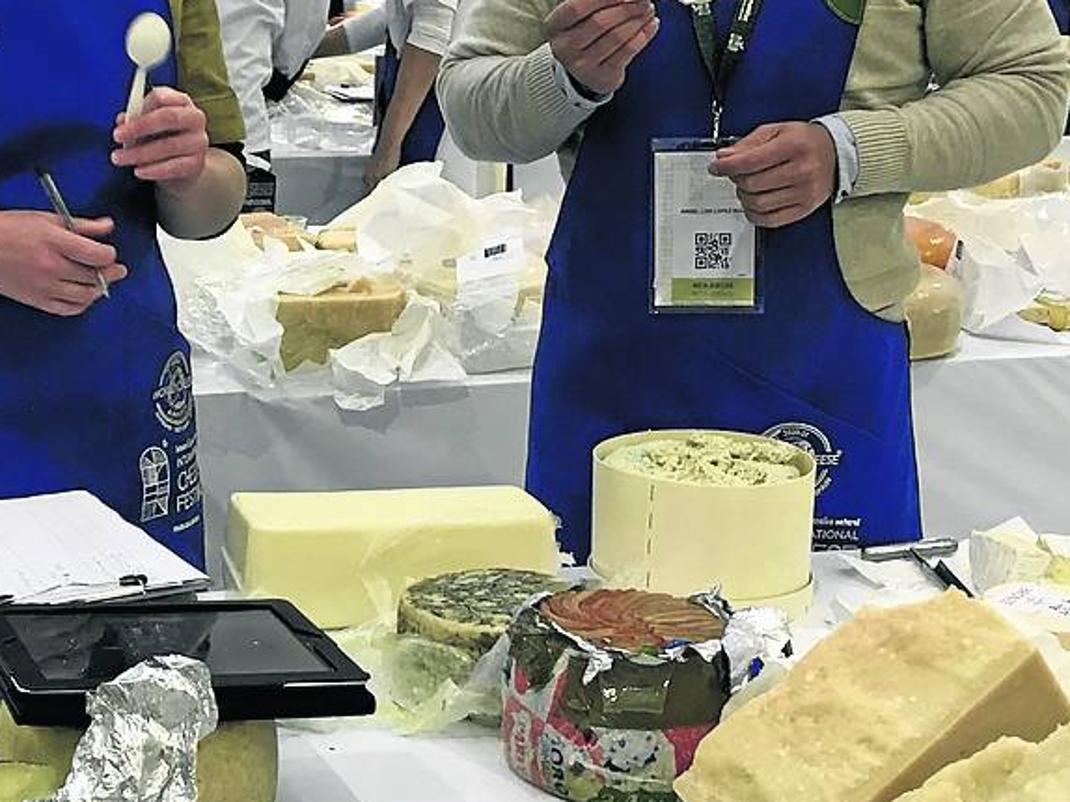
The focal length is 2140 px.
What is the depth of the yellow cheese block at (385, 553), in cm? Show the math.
Endpoints: (227, 564), (559, 555)
Real size ≈ 30.7 cm
Apparent size = √((559 − 227)² + (564 − 555)²) = 332 px
Depth = focal length × real size ÷ apparent size = 2140 × 30.7 ÷ 332 = 197.9 cm
